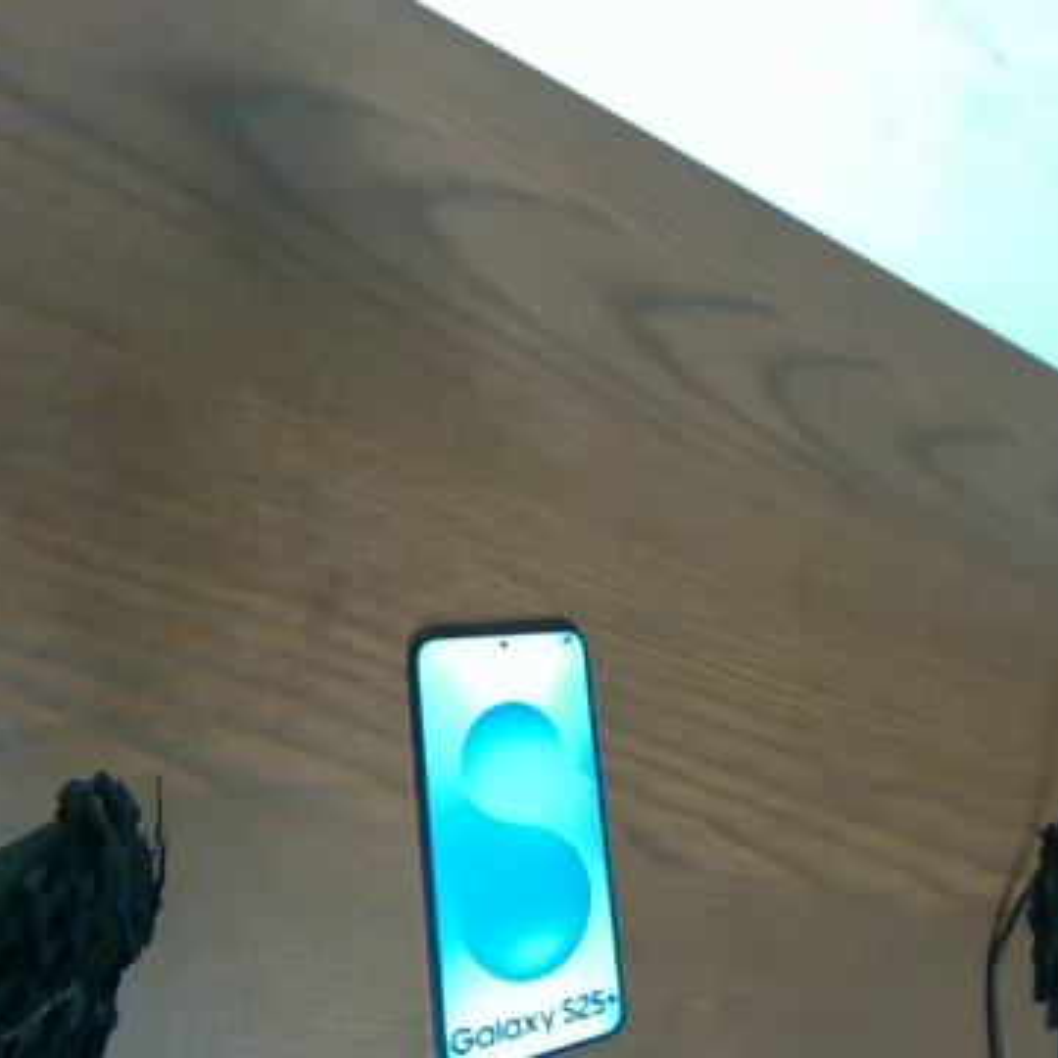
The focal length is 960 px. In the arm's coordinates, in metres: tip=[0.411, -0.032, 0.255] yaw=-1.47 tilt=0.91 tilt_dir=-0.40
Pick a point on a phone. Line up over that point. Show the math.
Phone: pixel (515, 839)
Where the gripper would land: (162, 834)
Error right in the image ≈ 0.124 m
Error up in the image ≈ 0.000 m
Image right, in the arm's axes = (cos(yaw), sin(yaw)) = (cos(-1.47), sin(-1.47)) = (0.101, -0.995)
Image up, in the arm's axes = (-sin(yaw), cos(yaw)) = (0.995, 0.101)
Move = error right · image right + error up · image up = 0.124 · (0.101, -0.995) + 0.000 · (0.995, 0.101) = (0.013, -0.123) m
Goal = tip + move = (0.411, -0.032) + (0.013, -0.123) = (0.424, -0.155) m
Distance to move = √(0.013² + (-0.123)²) = 0.124 m
Already lined up (within 0.02 m)? 0.124 ≥ 0.02, so no
